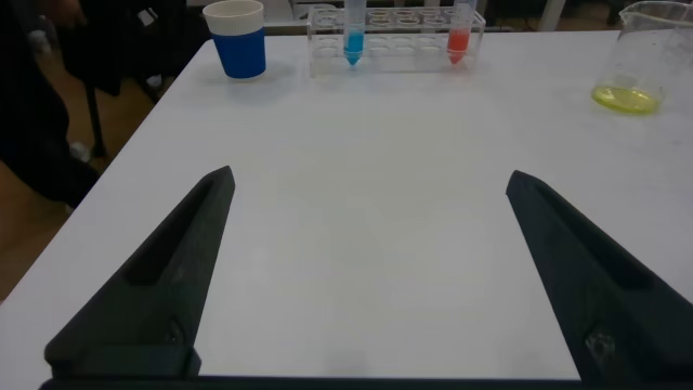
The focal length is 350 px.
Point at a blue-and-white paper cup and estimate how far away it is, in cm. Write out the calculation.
Position in the image: (234, 16)
Edge pixels: (213, 40), (263, 38)
Size in the image = sqrt((263 - 213)^2 + (40 - 38)^2) = 50 px
Real size: about 6.4 cm
Distance = focal length * real size / size in the image = 350 * 6.4 / 50 = 44.8 cm
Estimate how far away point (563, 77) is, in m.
0.493
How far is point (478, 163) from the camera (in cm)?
35.8
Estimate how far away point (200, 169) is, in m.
0.355
